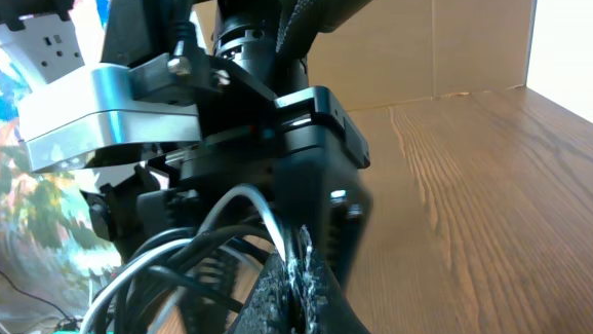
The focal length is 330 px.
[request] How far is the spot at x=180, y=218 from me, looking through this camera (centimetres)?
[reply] Maybe 15 centimetres.
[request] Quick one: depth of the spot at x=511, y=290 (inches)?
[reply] Its depth is about 14 inches.
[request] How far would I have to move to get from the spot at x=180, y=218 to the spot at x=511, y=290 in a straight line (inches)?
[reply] approx 15 inches
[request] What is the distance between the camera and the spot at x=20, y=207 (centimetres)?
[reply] Looks like 126 centimetres.
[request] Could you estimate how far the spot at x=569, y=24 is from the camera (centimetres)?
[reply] Roughly 66 centimetres from the viewpoint.
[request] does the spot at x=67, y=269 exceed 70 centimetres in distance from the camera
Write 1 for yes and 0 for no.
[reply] 1
